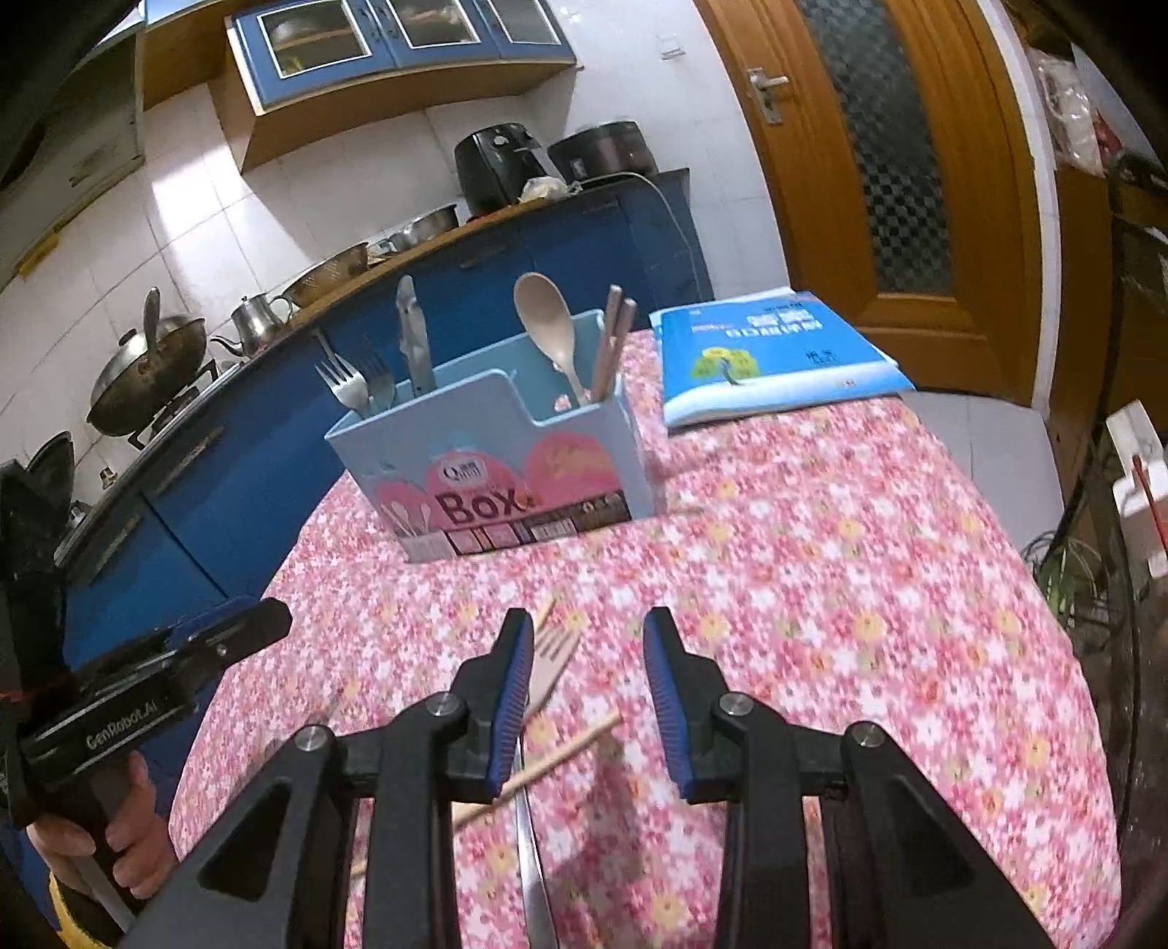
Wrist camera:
> If this photo were cut into a left photo and a right photo, which one, right or left, would the blue booklet mostly fit into?
right
> Is the blue booklet closer to the left or right edge of the photo?
right
